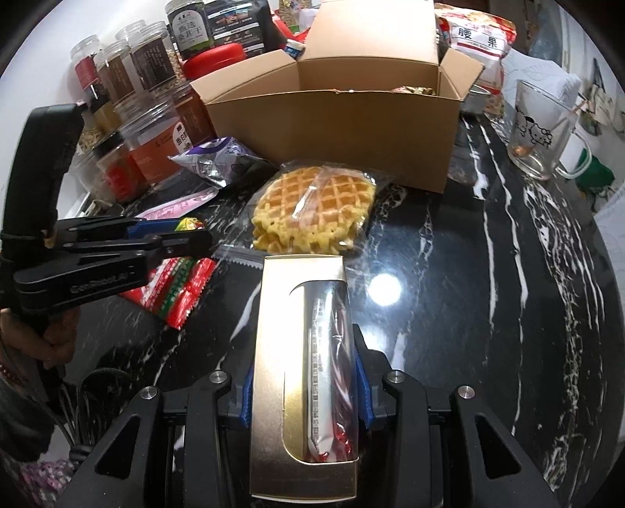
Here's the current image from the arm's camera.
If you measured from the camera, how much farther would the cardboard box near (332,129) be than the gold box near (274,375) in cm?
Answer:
8.9 cm
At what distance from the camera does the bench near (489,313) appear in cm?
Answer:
11.7 cm
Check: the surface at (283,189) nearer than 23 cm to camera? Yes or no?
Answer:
Yes
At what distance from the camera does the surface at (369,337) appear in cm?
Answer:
12.6 cm
